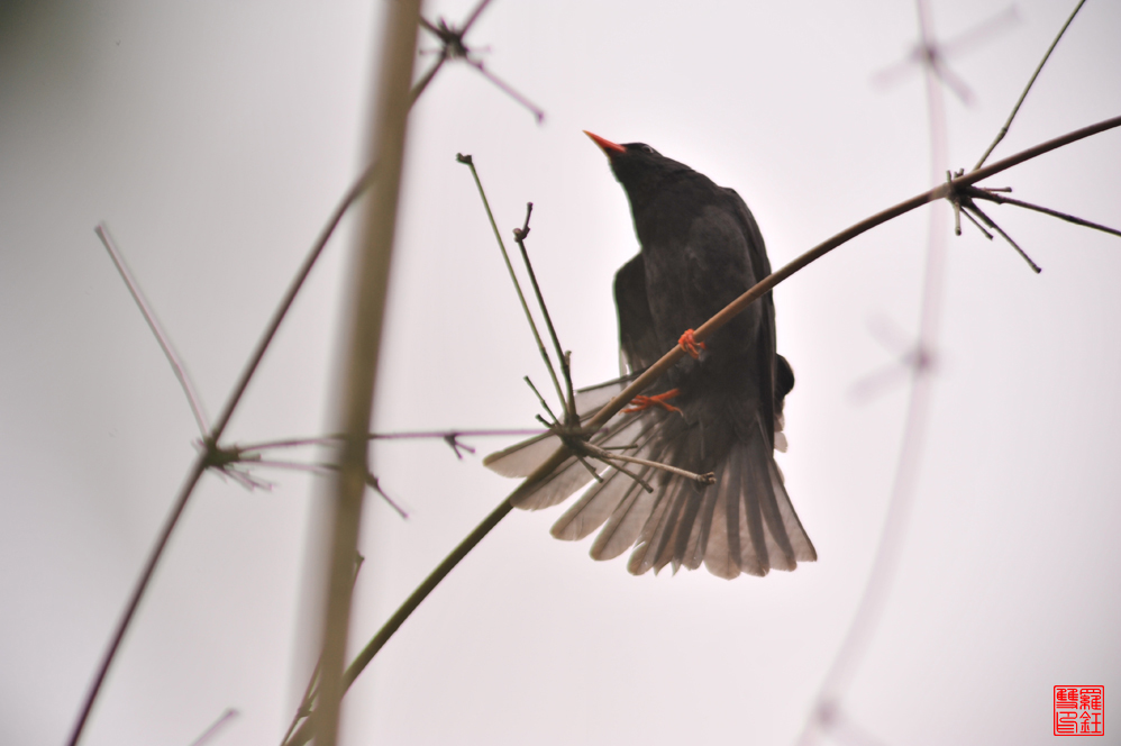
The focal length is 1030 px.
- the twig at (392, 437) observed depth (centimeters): 45.2
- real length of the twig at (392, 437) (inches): 5.5
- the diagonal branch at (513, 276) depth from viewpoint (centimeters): 50.9
